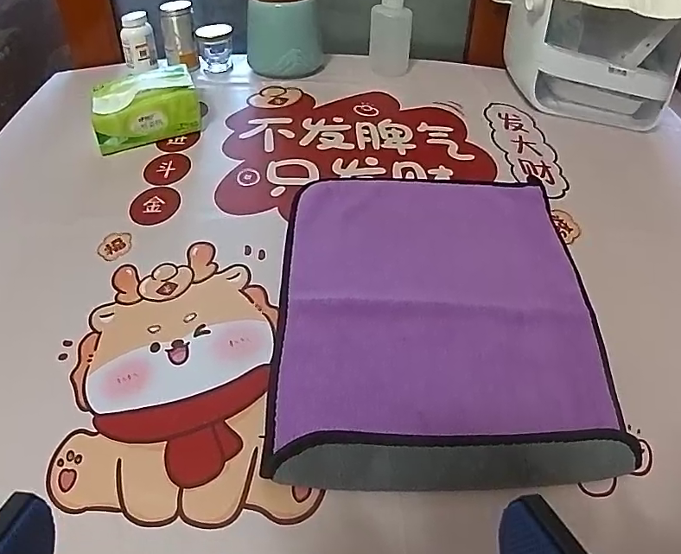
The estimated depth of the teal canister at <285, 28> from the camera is 70.1 centimeters.
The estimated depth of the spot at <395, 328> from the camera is 44.3 centimeters.
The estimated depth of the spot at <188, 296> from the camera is 46.1 centimeters.
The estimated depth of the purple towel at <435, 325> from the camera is 44.9 centimeters.
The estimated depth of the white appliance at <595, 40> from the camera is 65.6 centimeters.
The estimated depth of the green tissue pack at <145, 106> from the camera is 59.2 centimeters.
